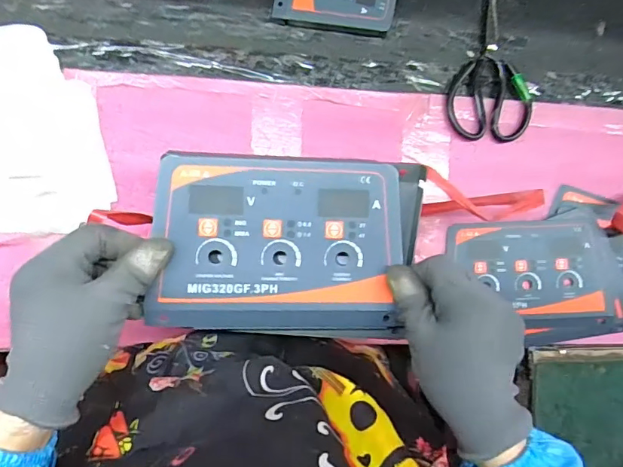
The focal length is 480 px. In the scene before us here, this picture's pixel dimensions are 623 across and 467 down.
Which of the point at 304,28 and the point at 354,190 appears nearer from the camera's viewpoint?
the point at 354,190

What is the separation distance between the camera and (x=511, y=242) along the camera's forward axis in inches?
21.85

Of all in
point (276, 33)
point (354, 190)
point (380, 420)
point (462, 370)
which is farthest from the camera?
point (276, 33)

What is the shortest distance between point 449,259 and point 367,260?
0.720 feet

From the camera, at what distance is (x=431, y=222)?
21.78 inches

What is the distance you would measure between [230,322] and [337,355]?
0.111 meters

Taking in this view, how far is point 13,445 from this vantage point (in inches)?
11.14

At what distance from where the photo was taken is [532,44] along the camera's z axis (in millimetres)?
577

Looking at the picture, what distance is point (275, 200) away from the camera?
1.174 ft

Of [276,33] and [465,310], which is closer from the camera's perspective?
[465,310]

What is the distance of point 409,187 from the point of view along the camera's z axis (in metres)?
0.385

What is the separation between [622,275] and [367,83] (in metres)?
0.377

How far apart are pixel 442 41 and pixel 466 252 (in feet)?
0.804

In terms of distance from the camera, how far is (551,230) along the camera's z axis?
22.26 inches

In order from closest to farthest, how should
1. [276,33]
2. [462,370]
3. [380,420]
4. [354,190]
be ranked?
[380,420]
[462,370]
[354,190]
[276,33]

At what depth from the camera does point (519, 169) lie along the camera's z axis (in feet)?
1.824

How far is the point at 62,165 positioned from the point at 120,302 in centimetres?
23.9

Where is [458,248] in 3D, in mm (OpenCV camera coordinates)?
(168, 17, 555)

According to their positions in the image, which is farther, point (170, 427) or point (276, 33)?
point (276, 33)

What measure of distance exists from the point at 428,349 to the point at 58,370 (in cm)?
23.9

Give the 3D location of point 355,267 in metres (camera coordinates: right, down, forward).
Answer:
(0.034, 0.026, 0.370)

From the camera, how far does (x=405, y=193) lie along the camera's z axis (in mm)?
382

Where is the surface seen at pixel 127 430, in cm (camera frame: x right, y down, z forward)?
(-12.4, 13.3, 32.6)
